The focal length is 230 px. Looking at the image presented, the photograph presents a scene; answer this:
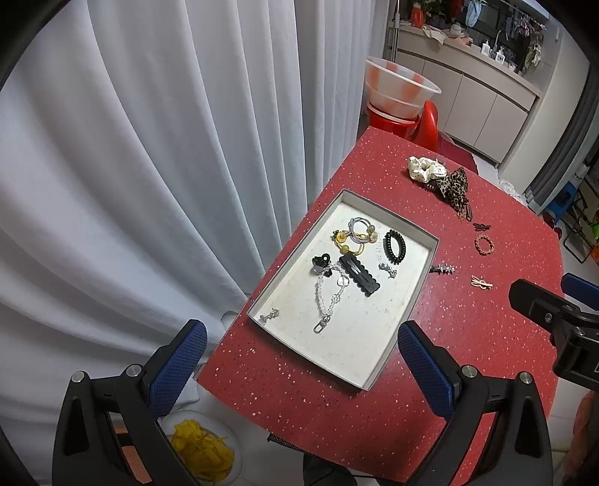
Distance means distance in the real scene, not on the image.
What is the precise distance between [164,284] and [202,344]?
0.457 metres

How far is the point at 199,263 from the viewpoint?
51.3 centimetres

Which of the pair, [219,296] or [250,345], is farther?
[219,296]

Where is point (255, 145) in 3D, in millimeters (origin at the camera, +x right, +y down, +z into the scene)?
(-93, -224, 429)

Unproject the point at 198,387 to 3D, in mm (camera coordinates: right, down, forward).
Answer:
(-461, 600, 839)

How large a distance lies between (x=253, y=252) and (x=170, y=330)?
1.067ft

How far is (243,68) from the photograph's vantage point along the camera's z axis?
28.0 centimetres

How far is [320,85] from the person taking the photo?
554 millimetres

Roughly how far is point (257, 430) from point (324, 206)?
3.025ft

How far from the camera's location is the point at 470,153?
91.1cm

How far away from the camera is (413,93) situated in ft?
2.751

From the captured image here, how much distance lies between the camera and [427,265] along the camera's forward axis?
1.198ft

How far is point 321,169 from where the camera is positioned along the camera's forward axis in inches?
34.62

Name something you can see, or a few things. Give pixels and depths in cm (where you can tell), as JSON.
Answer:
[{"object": "black scalloped clip", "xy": [360, 276], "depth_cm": 37.2}, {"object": "black coil tie", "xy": [395, 245]}, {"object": "red speckled table", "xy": [467, 336], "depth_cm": 31.3}, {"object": "clear chain", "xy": [330, 298]}, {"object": "star clip", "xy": [441, 268], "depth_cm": 36.8}, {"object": "shallow grey tray", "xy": [355, 356], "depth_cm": 31.6}]

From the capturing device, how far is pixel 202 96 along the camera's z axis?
0.260 metres

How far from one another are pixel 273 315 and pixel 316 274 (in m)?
0.099

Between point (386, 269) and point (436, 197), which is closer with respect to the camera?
point (386, 269)

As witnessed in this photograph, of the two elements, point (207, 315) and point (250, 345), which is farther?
point (207, 315)
